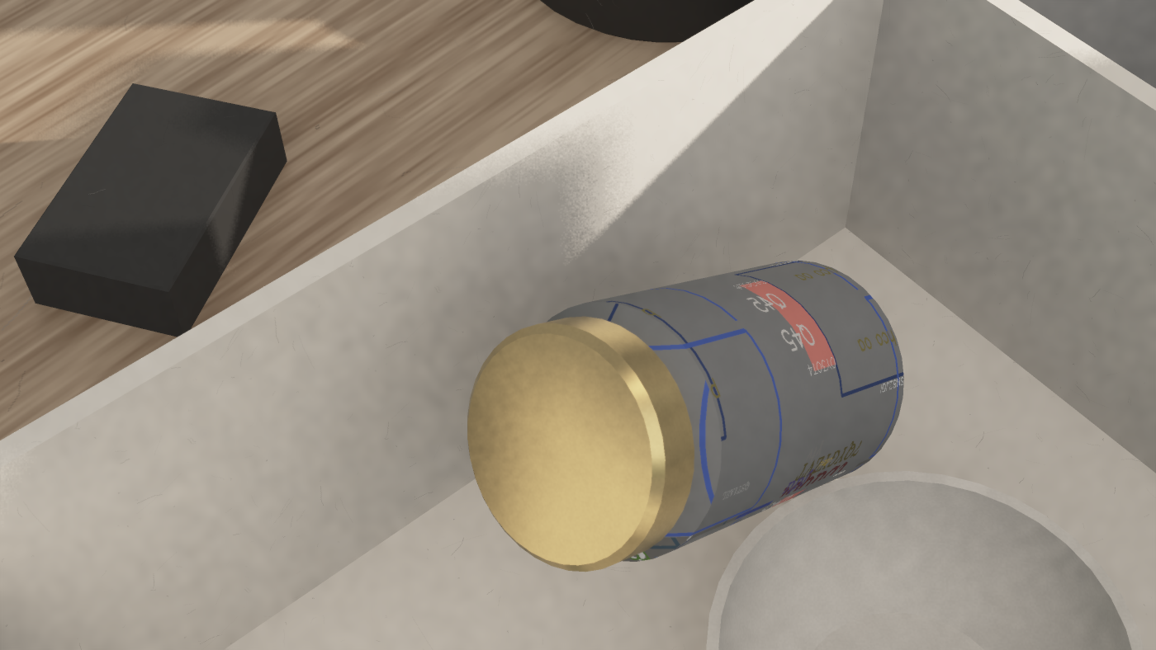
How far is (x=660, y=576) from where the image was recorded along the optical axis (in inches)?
17.38

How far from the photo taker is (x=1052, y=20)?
0.468 m

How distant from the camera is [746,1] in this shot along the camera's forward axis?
1.873 ft

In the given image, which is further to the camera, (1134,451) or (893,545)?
(1134,451)

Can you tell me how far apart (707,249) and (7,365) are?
22.2cm

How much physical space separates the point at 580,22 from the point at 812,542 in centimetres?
24.2

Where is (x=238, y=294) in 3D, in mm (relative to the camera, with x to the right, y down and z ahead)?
(-110, -10, 512)

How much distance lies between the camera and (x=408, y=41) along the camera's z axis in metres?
0.587

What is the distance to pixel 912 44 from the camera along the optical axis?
446mm

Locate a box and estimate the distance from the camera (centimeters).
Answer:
(153,210), 50.2 centimeters

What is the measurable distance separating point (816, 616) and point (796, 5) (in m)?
0.163

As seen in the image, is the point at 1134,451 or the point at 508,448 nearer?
the point at 508,448

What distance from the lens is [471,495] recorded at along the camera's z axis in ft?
1.507

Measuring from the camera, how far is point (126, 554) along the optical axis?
37.5 cm

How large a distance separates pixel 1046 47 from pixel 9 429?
12.59 inches

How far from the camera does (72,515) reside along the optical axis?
0.353m

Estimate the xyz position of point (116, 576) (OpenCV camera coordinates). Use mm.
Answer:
(-110, 60, 378)
